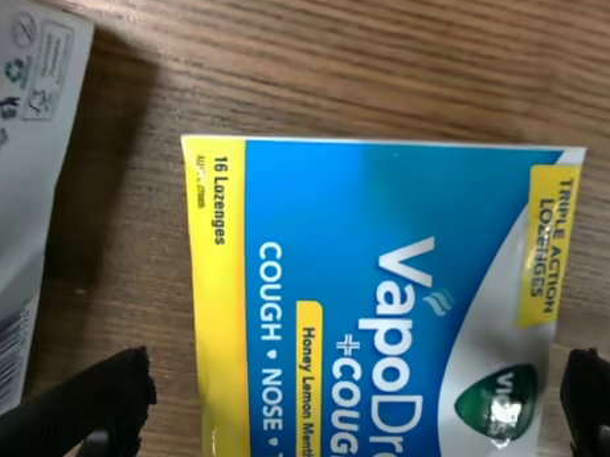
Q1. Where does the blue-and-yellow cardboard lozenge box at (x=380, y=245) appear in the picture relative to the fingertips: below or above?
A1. Above

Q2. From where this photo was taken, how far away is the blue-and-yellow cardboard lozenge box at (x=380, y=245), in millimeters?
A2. 87 mm

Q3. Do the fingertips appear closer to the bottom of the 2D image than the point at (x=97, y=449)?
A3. No

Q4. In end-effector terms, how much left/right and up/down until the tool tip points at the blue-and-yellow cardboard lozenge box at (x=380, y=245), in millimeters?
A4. Right: 5 mm, then up: 29 mm

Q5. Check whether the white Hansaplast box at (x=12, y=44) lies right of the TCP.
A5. No

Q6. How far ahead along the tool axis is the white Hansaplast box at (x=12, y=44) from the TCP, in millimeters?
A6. 10 mm

